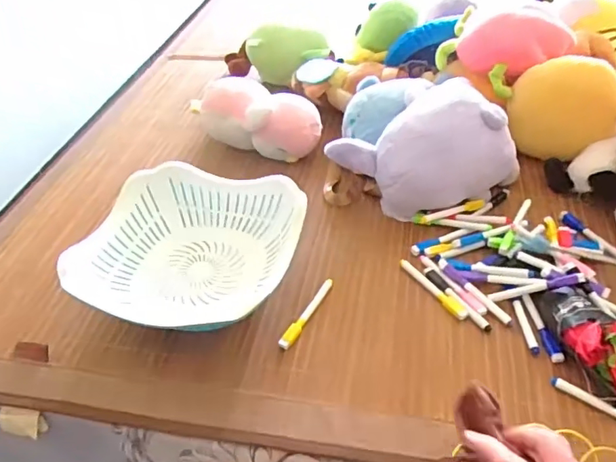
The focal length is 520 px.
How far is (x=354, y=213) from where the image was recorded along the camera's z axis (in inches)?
30.56

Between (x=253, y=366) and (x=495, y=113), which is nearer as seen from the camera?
(x=253, y=366)

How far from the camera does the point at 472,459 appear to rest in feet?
1.276

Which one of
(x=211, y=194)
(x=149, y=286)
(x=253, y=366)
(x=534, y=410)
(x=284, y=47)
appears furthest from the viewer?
(x=284, y=47)

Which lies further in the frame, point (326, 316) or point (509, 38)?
point (509, 38)

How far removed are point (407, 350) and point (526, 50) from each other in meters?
0.523

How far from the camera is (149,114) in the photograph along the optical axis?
3.469ft

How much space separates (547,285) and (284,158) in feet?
1.480

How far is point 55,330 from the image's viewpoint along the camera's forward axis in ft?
2.185

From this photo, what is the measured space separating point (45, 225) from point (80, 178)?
0.134m

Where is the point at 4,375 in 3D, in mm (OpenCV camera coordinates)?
(-357, 170, 611)

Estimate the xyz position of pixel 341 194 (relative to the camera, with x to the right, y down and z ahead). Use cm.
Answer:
(5.2, -5.5, 79.4)

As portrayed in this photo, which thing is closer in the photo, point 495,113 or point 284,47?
point 495,113

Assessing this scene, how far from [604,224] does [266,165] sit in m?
0.523

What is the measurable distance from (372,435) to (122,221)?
426mm

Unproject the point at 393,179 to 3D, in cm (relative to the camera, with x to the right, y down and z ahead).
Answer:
(11.9, -7.2, 72.1)

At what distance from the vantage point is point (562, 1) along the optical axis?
95.7 cm

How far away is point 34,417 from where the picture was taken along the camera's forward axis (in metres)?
0.597

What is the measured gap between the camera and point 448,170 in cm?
71.8

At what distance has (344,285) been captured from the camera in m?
0.671

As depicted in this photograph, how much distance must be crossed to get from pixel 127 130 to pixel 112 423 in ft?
2.073

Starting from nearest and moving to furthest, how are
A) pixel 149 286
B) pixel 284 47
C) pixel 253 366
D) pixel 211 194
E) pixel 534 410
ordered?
pixel 534 410
pixel 253 366
pixel 149 286
pixel 211 194
pixel 284 47

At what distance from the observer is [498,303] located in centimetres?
62.4
